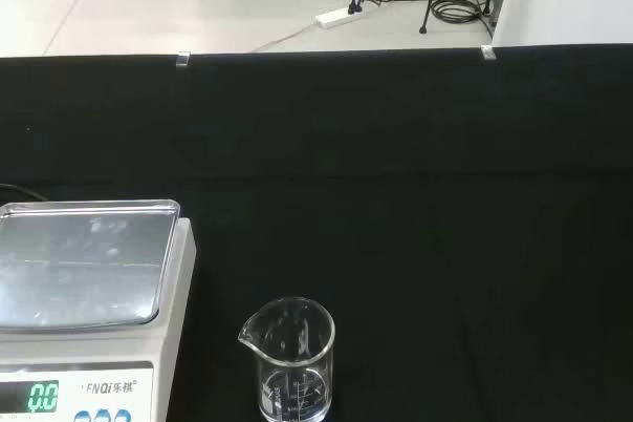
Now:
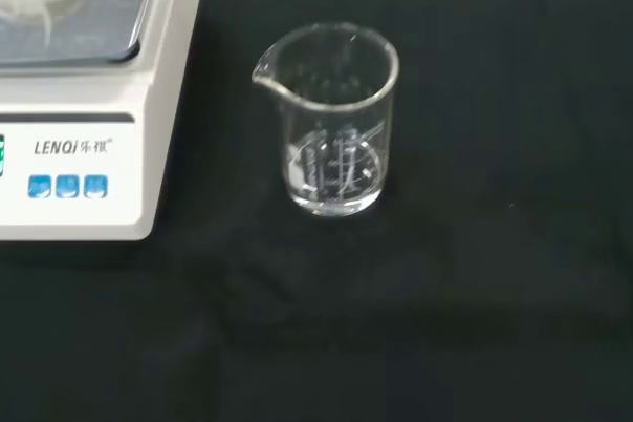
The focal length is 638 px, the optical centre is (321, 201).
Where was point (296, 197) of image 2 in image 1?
[266, 415]
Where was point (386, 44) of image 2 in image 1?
[326, 313]
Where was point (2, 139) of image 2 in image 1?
[56, 382]
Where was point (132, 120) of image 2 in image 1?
[151, 366]
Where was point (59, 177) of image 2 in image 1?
[97, 411]
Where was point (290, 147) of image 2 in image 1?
[262, 383]
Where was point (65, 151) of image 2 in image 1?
[102, 391]
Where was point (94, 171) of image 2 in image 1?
[122, 406]
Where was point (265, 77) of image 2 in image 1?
[246, 339]
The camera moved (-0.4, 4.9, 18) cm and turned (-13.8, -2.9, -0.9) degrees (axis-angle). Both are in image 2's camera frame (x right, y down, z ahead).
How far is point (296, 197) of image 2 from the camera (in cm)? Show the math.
Match in image 1: (266, 415)
Lens distortion: small
With the camera's turn undone = (266, 415) rotated by (13.8, 2.9, 0.9) degrees = (298, 253)
Disparity in y = 253 − 197 = 56 px
Pixels from centre = 253 − 201 = 52 px
Depth = (focal length × move down − pixels from centre × move ahead) ÷ disparity = (638 × 4.9 − 52 × 18) ÷ 56 = (3126.2 − 936) ÷ 56 = 2190.2 ÷ 56 = 39.1 cm
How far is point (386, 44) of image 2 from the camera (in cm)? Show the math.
Match in image 1: (326, 313)
Lens distortion: small
With the camera's turn undone = (326, 313) rotated by (13.8, 2.9, 0.9) degrees = (358, 158)
Disparity in y = 158 − 44 = 114 px
Pixels from centre = 158 − 201 = -43 px
Depth = (focal length × move down − pixels from centre × move ahead) ÷ disparity = (638 × 4.9 − (-43) × 18) ÷ 114 = (3126.2 − (-774)) ÷ 114 = 3900.2 ÷ 114 = 34.2 cm
